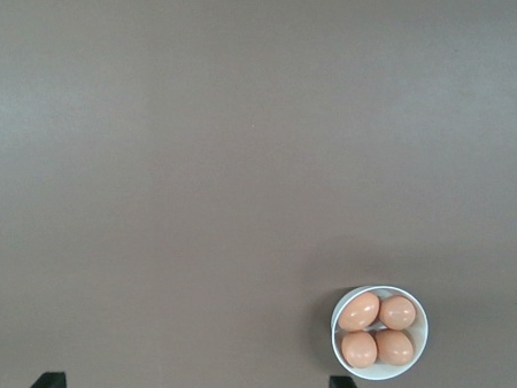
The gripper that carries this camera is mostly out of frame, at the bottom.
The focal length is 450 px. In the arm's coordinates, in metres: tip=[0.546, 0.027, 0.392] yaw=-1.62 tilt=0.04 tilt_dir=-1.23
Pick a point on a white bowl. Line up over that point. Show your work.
White bowl: at (380, 371)
Going straight down, the gripper lands at: (207, 240)
Offset right in the picture ≈ 0.209 m
Offset up in the picture ≈ -0.163 m
Picture right, in the arm's axes = (cos(yaw), sin(yaw)) = (cos(-1.62), sin(-1.62)) = (-0.049, -0.999)
Picture up, in the arm's axes = (-sin(yaw), cos(yaw)) = (0.999, -0.049)
Move = offset right × picture right + offset up × picture up = 0.209 × (-0.049, -0.999) + (-0.163) × (0.999, -0.049) = (-0.173, -0.201) m
Target = tip + move = (0.546, 0.027) + (-0.173, -0.201) = (0.373, -0.174) m
Distance to move = √((-0.173)² + (-0.201)²) = 0.265 m
Lined up already (within 0.02 m)? 0.265 ≥ 0.02, so no
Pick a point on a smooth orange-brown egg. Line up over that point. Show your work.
Smooth orange-brown egg: at (360, 312)
Going straight down, the gripper lands at: (207, 240)
Offset right in the picture ≈ 0.183 m
Offset up in the picture ≈ -0.088 m
Picture right, in the arm's axes = (cos(yaw), sin(yaw)) = (cos(-1.62), sin(-1.62)) = (-0.049, -0.999)
Picture up, in the arm's axes = (-sin(yaw), cos(yaw)) = (0.999, -0.049)
Move = offset right × picture right + offset up × picture up = 0.183 × (-0.049, -0.999) + (-0.088) × (0.999, -0.049) = (-0.097, -0.179) m
Target = tip + move = (0.546, 0.027) + (-0.097, -0.179) = (0.449, -0.152) m
Distance to move = √((-0.097)² + (-0.179)²) = 0.204 m
Lined up already (within 0.02 m)? 0.204 ≥ 0.02, so no
